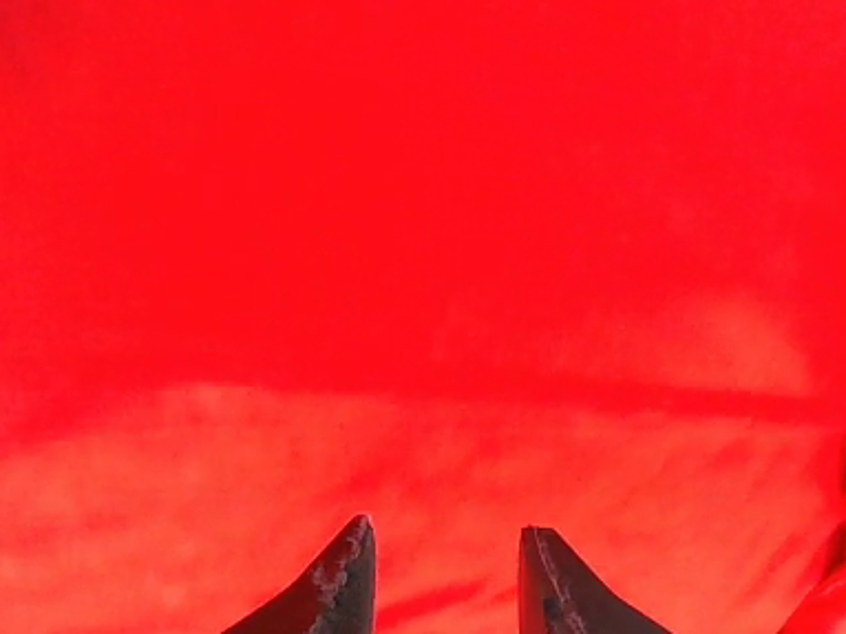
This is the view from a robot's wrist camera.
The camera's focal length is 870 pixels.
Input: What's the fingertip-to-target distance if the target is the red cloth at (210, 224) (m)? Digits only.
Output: 0.067
